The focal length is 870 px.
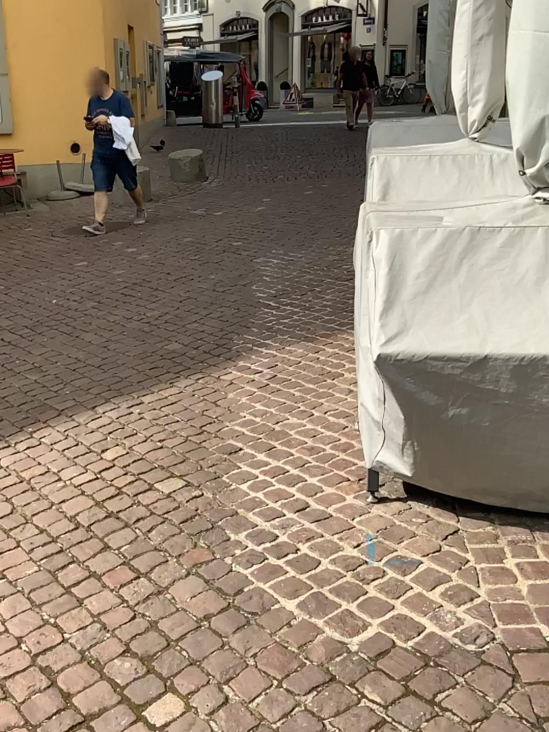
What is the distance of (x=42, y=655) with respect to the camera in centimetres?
230

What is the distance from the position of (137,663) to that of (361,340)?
3.67 ft

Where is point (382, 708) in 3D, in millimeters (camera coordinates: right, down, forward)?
(250, 796, 2018)

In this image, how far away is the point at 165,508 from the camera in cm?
302

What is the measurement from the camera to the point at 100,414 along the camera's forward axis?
391 centimetres

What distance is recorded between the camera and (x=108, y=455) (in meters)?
3.47

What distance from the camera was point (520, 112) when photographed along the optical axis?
9.54 ft

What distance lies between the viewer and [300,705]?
205 centimetres

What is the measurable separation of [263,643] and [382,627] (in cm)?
32

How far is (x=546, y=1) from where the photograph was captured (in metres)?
2.79

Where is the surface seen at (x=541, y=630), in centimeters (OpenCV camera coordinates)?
(69, 68, 225)

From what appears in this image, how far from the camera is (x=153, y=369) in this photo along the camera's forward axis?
447 centimetres

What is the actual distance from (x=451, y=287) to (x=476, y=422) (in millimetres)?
418

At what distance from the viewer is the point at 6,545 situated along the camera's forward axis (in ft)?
9.43

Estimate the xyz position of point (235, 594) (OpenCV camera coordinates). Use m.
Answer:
(-0.11, 0.66, 2.50)

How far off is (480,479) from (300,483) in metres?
0.64
